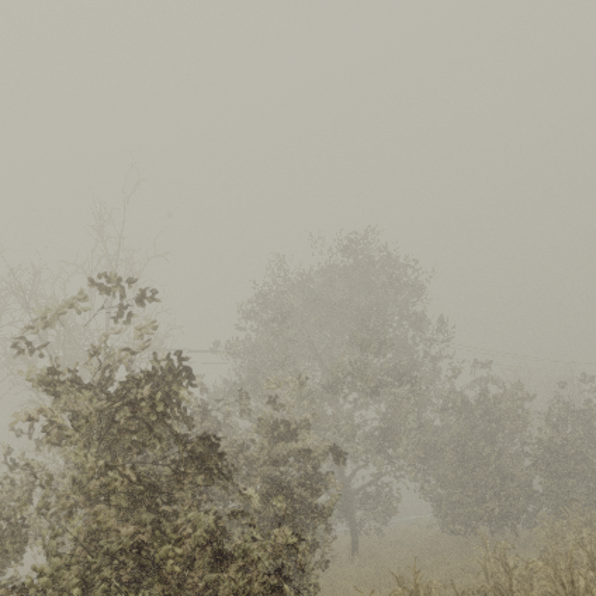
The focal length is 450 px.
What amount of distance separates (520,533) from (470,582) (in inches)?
356

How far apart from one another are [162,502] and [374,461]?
1234 centimetres

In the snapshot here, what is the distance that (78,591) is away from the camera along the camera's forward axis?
5.59 m

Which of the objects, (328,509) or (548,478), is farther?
(548,478)

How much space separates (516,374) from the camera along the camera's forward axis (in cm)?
2822

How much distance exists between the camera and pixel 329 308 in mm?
21507

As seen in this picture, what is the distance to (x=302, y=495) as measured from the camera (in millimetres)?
10165

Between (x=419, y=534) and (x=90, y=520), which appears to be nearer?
(x=90, y=520)

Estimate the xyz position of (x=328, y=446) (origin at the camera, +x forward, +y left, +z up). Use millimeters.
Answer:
(11219, -732, -3717)

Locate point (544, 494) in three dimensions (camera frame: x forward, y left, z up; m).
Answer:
(17.85, -9.50, -7.64)

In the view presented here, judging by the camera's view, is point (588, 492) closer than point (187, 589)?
No

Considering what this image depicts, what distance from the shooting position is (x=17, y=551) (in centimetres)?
692

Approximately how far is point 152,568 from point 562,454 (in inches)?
738

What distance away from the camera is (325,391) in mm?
17581

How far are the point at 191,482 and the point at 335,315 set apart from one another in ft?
48.9

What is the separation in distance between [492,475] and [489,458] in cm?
82

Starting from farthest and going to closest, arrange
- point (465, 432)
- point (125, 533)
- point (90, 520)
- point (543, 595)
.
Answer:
1. point (465, 432)
2. point (543, 595)
3. point (90, 520)
4. point (125, 533)

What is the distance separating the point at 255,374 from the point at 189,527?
13.0 meters

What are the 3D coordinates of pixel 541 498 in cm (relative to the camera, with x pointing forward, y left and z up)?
(1875, -987, -820)

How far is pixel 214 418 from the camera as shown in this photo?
1443 cm

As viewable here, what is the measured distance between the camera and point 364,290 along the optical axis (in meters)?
20.7

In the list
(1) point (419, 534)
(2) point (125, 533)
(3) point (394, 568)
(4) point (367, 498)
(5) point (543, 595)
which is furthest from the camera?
(1) point (419, 534)
